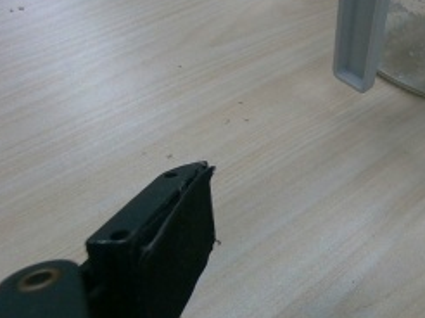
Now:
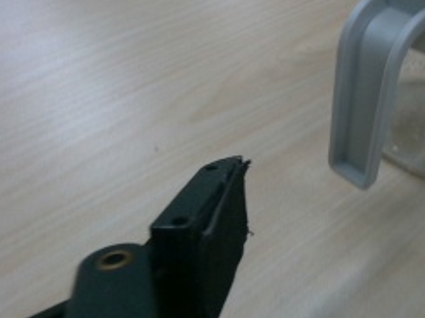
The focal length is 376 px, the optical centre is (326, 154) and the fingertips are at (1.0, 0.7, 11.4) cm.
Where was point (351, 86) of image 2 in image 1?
out of view
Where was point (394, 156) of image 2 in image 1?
[392, 77]
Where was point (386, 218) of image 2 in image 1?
[382, 126]
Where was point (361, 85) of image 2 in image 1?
out of view
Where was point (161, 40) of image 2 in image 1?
out of view
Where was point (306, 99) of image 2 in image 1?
[316, 30]
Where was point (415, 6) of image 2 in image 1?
out of view
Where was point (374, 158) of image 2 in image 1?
[371, 64]
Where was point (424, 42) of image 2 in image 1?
out of view
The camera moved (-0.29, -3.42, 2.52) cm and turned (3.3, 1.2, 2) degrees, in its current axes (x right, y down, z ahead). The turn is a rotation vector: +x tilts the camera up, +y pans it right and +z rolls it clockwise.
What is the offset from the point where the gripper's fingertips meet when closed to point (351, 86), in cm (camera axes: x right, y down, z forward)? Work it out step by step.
In image 1: out of view, so can't triangulate
Depth by eye ≈ 13.3 cm
Right of the camera = (x - centre x) * depth / focal length = (351 - 326) * 13.3 / 376 = 0.9 cm
Down from the camera = (y - centre y) * depth / focal length = (86 - 154) * 13.3 / 376 = -2.4 cm
From the fingertips = (right, down, depth) - fingertips = (0.9, -2.4, 13.3) - (1.0, 0.7, 11.4) = (-0.1, -3.1, 1.9) cm
Between the fingers? no
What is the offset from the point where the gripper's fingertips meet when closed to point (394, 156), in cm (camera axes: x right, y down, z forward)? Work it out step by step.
In image 1: (392, 77)
Lens distortion: small
With the camera's turn undone = (392, 77) rotated by (-3.3, -1.2, -2) degrees = (381, 97)
Parallax in y = 97 - 156 = -59 px
Pixels from centre = 97 - 154 = -57 px
Depth = (focal length * move down - pixels from centre * move ahead) / parallax = (376 * (-3.42) - (-57) * 2.52) / (-59) = (-1285.92 - (-143.64)) / (-59) = -1142.28 / (-59) = 19.4 cm
Right of the camera = (x - centre x) * depth / focal length = (394 - 326) * 19.4 / 376 = 3.5 cm
Down from the camera = (y - centre y) * depth / focal length = (156 - 154) * 19.4 / 376 = 0.1 cm
From the fingertips = (right, down, depth) - fingertips = (3.5, 0.1, 19.4) - (1.0, 0.7, 11.4) = (2.5, -0.6, 8.0) cm
Between the fingers? no
